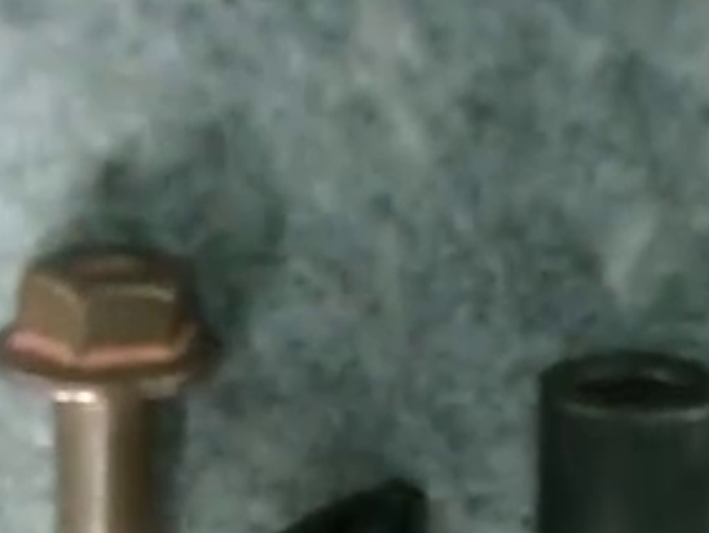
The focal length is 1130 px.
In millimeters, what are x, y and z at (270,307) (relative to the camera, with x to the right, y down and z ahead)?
(-9, 4, 119)

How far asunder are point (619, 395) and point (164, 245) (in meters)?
0.048

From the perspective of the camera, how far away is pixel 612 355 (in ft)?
0.376

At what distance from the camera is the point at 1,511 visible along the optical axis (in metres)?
0.129

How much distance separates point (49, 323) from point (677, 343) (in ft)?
0.203

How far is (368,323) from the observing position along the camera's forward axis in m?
0.118

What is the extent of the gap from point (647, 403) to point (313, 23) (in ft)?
0.159

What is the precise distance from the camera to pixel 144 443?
116mm

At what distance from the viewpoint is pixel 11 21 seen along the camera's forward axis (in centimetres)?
11.5

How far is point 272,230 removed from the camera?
11.7 centimetres

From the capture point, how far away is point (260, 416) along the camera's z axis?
0.402 ft

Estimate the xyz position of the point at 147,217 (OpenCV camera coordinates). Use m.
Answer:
(-0.021, -0.005, 0.118)

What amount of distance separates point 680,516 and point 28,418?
0.226 feet

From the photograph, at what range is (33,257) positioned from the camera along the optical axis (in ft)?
0.397

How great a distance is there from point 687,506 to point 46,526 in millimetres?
69

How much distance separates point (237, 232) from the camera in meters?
0.118

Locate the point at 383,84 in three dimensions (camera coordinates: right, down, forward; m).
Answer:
(0.003, -0.018, 0.112)
